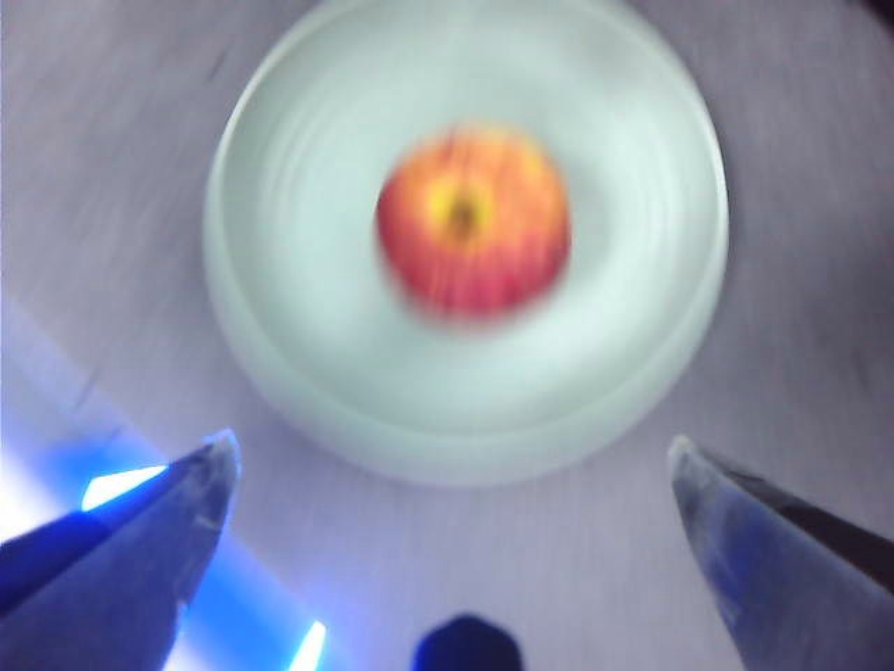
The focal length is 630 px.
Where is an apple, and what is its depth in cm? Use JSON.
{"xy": [472, 203], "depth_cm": 19.7}
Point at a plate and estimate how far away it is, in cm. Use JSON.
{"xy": [421, 399], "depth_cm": 26.8}
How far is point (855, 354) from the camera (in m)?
0.26
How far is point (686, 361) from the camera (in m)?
0.26
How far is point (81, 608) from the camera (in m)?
0.06
